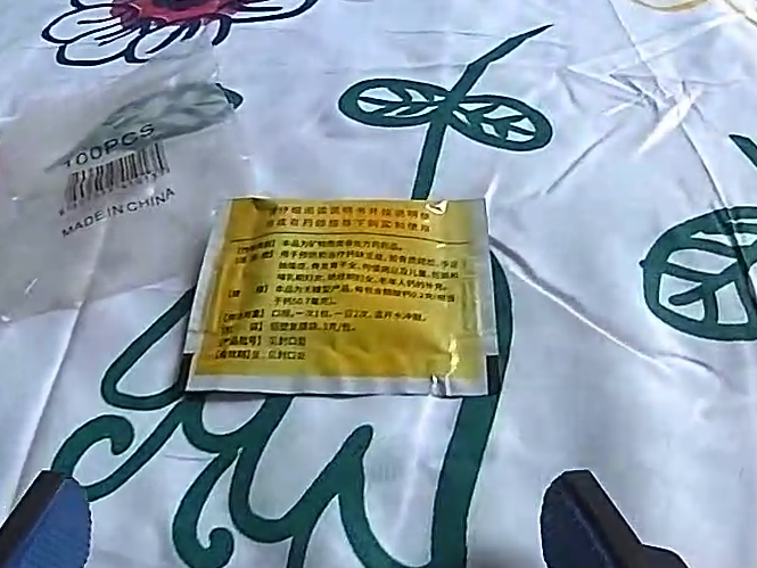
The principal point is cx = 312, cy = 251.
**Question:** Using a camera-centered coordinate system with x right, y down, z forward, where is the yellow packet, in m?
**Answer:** (0.009, 0.000, 0.167)

